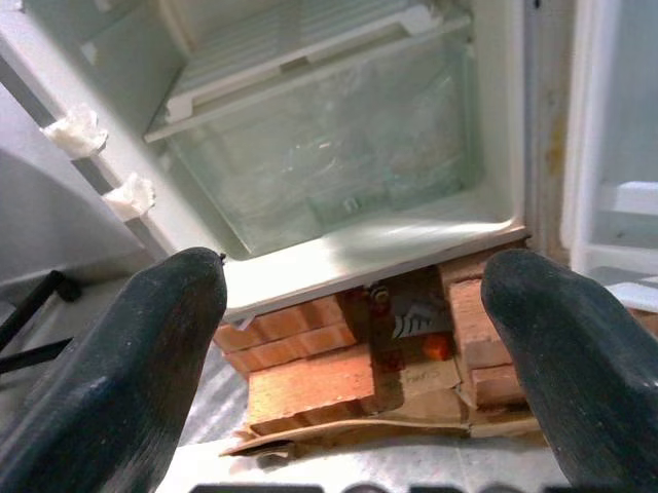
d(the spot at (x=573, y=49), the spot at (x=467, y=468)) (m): 0.530
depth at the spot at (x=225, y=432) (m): 0.731
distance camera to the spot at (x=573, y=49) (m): 0.308
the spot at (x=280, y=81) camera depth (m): 0.462
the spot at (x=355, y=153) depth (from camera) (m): 0.538
